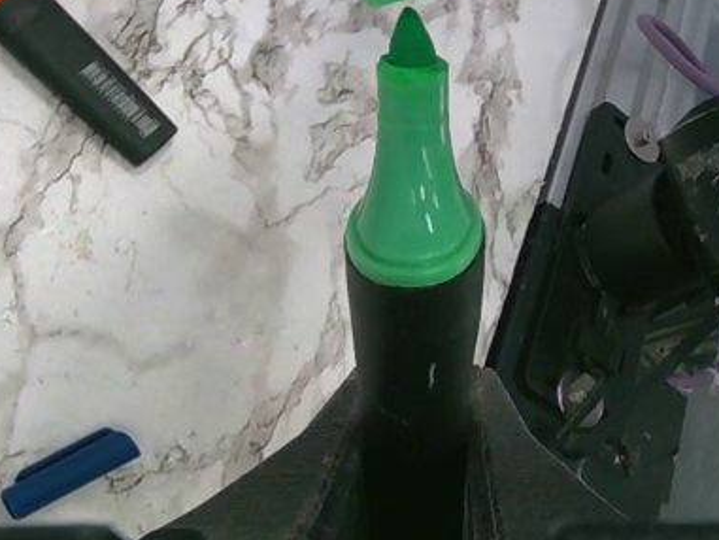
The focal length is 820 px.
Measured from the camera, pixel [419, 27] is 3.5 inches away.
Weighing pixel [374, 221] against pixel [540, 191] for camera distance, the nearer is pixel [374, 221].
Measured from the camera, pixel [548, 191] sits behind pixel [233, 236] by 4.1 inches.
